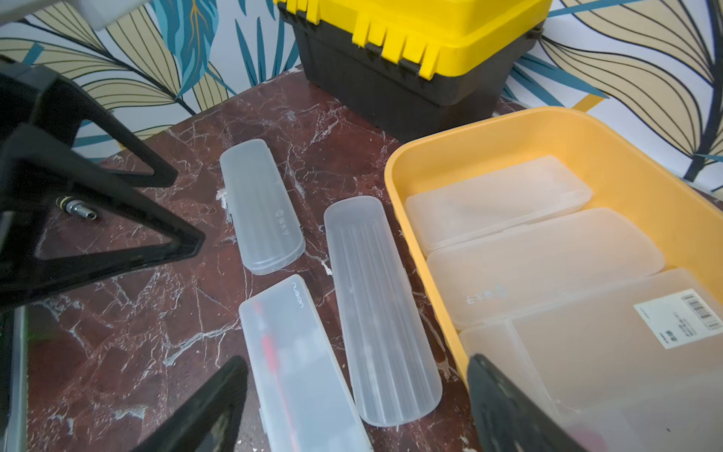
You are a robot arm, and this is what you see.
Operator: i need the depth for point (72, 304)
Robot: Maybe 300 millimetres.
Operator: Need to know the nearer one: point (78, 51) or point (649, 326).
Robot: Should be point (649, 326).
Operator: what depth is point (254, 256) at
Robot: It's about 293 millimetres away.
